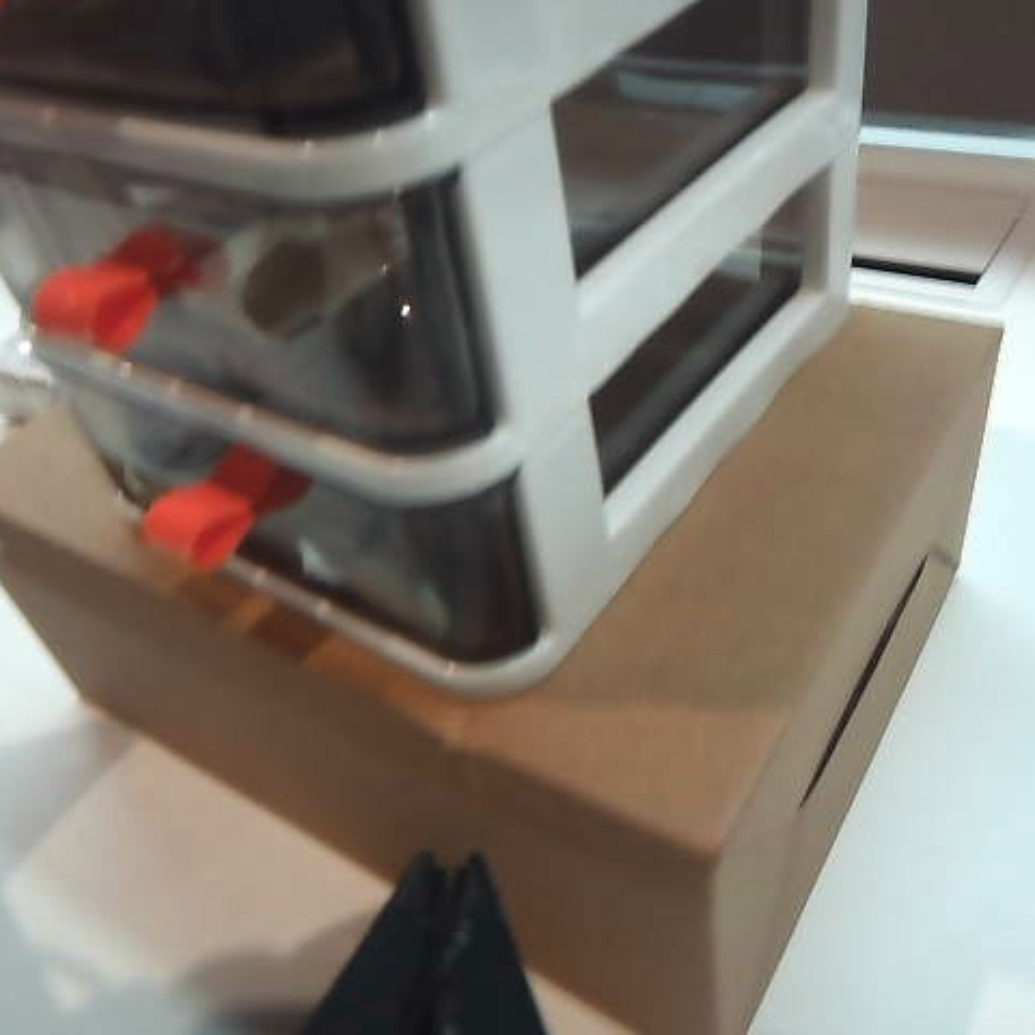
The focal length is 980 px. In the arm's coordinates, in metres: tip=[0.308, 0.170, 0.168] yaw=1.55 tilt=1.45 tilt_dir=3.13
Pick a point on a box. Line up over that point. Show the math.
Box: at (747, 712)
Going straight down, the gripper lands: below the image
Error right in the image ≈ 0.039 m
Error up in the image ≈ 0.065 m
Image right, in the arm's axes = (cos(yaw), sin(yaw)) = (cos(1.55), sin(1.55)) = (0.021, 1.000)
Image up, in the arm's axes = (-sin(yaw), cos(yaw)) = (-1.000, 0.021)
Move = error right × image right + error up × image up = 0.039 × (0.021, 1.000) + 0.065 × (-1.000, 0.021) = (-0.064, 0.040) m
New position = tip + move = (0.308, 0.170) + (-0.064, 0.040) = (0.244, 0.210) m
Distance to move = √((-0.064)² + 0.040²) = 0.075 m
Already lined up (within 0.02 m)? 0.075 ≥ 0.02, so no
